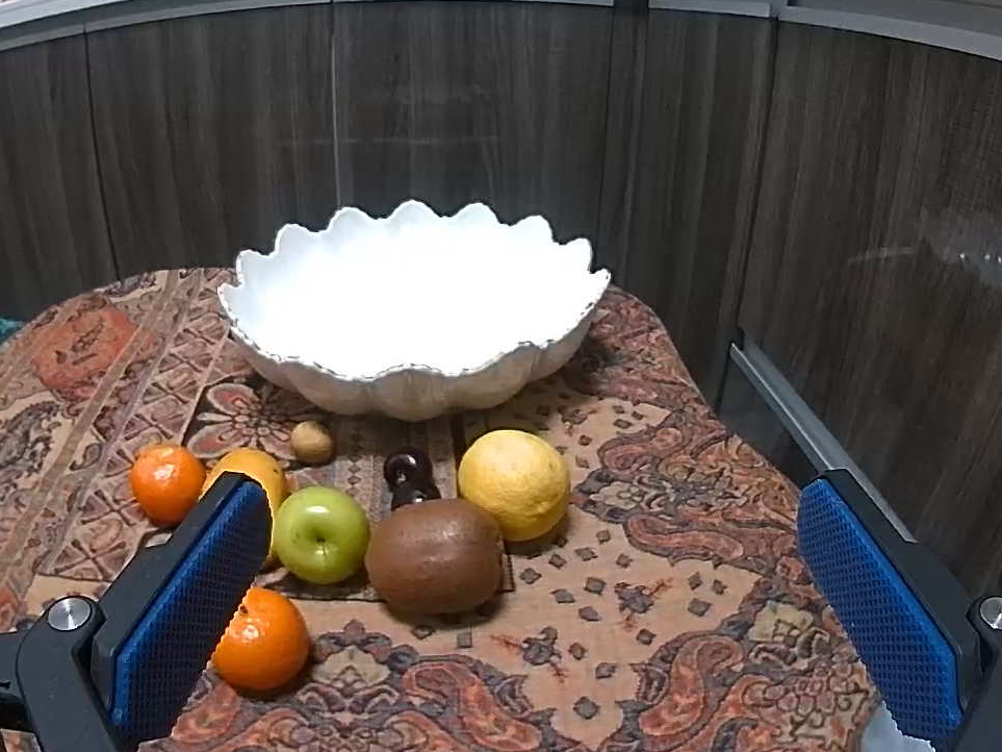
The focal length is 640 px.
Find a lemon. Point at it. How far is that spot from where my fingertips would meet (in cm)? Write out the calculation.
Where the fingertips would meet: pixel (538, 465), depth ≈ 12.9 cm
Lemon: pixel (514, 483), depth ≈ 29.6 cm
Forward = object depth − fingertip depth = 29.6 − 12.9 = 16.7 cm
Right of the fingertips ≈ -1.0 cm
Down from the fingertips ≈ 5.6 cm
Total distance = √(forward² + right² + down²) = √(16.7² + (-1.0)² + 5.6²) = 17.6 cm
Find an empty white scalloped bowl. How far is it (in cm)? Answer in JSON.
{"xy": [410, 373], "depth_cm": 34.2}
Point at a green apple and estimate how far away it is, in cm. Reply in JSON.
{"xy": [320, 533], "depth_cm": 27.0}
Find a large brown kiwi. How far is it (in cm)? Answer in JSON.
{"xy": [433, 556], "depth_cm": 25.5}
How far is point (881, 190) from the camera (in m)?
0.401
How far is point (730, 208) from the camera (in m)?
0.632
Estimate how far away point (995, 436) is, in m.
0.295
